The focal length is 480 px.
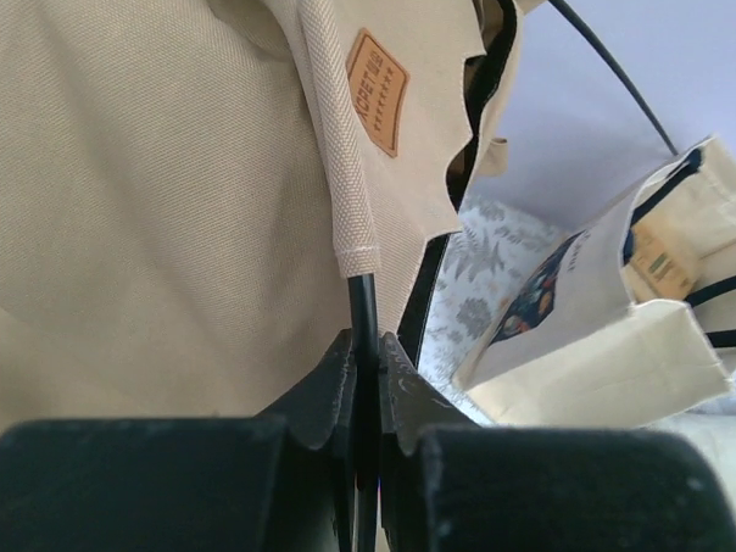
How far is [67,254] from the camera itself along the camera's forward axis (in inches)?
5.32

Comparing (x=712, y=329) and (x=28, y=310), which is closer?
(x=28, y=310)

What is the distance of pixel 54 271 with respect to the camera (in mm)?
135

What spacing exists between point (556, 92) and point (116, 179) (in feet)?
1.779

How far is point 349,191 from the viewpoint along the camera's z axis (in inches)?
4.39

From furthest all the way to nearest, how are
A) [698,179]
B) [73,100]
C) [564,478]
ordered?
[698,179]
[73,100]
[564,478]

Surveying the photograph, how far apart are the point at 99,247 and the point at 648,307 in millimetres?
385

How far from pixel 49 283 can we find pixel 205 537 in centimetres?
13.4

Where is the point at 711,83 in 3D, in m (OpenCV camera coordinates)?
(0.373, -0.209, 0.509)

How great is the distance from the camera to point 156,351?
0.149 m

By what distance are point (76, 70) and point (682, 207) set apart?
2.141 ft

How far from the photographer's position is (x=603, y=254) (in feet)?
1.372

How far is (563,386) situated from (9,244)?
0.487m

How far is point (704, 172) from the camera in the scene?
0.544 metres

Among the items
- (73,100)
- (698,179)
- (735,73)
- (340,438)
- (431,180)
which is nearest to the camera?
(340,438)

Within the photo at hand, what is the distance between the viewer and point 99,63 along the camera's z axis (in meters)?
0.118

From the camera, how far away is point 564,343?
0.424m

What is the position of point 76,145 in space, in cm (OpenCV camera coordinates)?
(-7.9, -3.5, 12.8)

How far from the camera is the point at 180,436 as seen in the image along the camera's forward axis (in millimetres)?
34

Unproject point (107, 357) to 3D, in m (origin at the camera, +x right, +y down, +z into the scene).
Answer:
(-0.083, 0.026, 0.151)

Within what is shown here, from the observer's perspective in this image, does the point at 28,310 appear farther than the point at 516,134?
No

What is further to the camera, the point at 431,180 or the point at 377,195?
the point at 431,180

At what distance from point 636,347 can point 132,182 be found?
16.33 inches
